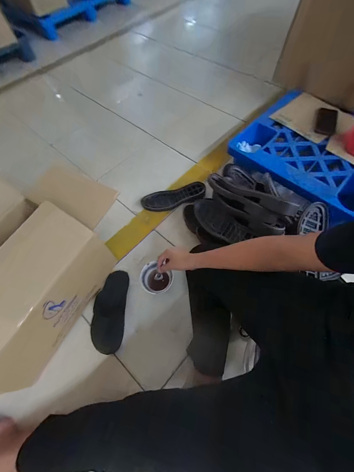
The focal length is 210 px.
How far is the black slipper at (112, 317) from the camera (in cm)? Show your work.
Edge pixels: (113, 271), (104, 354)
Actual span across the view ≈ 28.3 cm
Span in the image = √((113 - 104)² + (354 - 271)²) = 83 px
Distance = focal length · actual span / span in the image = 210 · 28.3 / 83 = 71.6 cm
